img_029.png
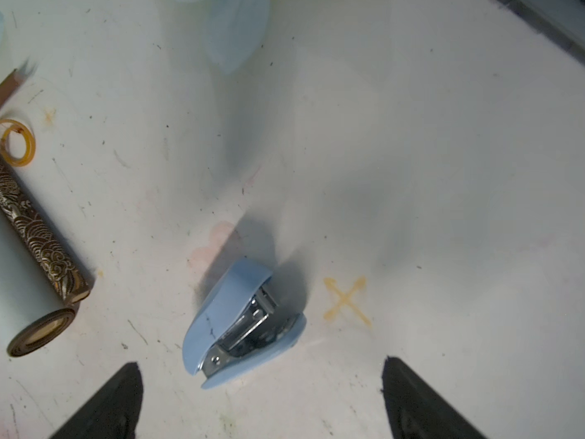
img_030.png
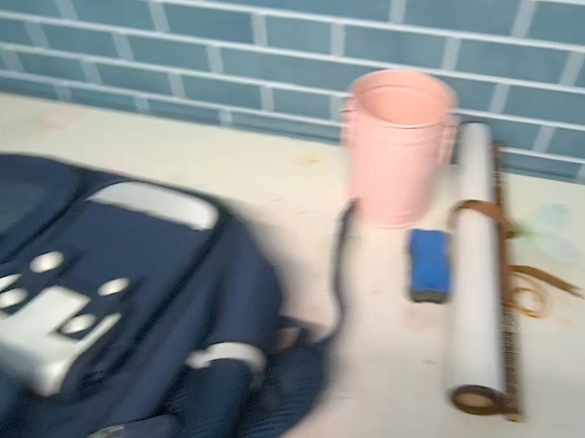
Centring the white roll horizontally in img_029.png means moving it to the right.
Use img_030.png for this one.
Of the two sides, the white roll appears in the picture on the right.
